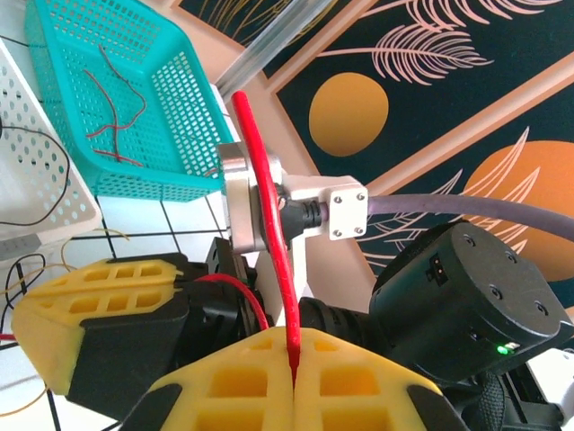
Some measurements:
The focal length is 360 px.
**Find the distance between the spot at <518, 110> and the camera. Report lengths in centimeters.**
60 centimeters.

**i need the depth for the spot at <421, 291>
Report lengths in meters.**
0.15 meters.

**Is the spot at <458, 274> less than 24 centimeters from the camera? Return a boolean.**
True

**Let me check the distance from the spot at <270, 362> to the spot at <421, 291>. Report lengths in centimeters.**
10 centimeters.

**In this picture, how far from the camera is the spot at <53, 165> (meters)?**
0.35 meters.

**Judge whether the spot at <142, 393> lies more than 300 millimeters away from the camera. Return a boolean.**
False

